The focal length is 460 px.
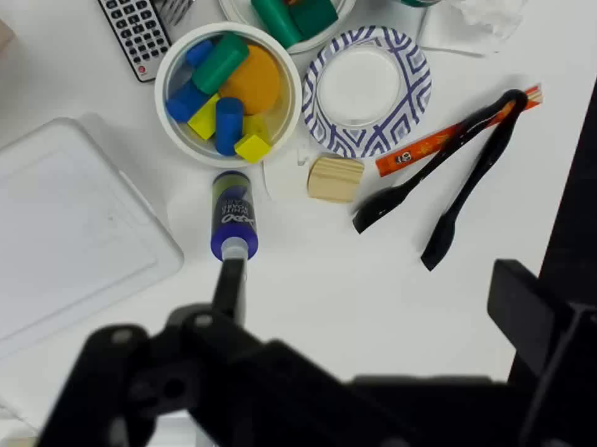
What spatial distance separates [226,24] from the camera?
43.3cm

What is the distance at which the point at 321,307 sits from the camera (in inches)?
29.15

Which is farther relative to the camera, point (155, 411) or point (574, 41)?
point (574, 41)

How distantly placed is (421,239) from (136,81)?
1.485 feet

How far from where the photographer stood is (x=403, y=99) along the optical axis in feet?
1.843

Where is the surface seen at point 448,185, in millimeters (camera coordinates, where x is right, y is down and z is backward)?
(210, -54, -653)

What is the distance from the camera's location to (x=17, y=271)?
19.05 inches

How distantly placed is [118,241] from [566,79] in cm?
58.0

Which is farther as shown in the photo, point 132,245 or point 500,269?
point 132,245

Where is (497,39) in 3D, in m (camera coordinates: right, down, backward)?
(0.233, -0.217, -0.548)

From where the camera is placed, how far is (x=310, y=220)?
0.651 metres

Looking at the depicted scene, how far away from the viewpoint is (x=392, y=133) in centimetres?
56.8

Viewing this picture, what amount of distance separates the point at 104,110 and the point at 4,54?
4.41 inches

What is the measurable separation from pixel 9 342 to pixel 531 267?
0.760 meters

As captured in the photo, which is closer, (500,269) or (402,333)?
(500,269)

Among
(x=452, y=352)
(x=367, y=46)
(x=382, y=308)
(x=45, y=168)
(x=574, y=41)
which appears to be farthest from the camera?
(x=452, y=352)

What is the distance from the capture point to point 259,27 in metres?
0.501

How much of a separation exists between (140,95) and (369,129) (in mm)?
279

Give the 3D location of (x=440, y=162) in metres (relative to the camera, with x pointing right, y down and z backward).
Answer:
(0.188, -0.080, -0.613)

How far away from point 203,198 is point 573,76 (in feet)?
1.636

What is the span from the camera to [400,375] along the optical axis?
847mm

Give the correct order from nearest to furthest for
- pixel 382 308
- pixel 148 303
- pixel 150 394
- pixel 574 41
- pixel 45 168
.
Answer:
pixel 150 394 < pixel 45 168 < pixel 574 41 < pixel 148 303 < pixel 382 308

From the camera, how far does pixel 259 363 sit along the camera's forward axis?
9.1 cm
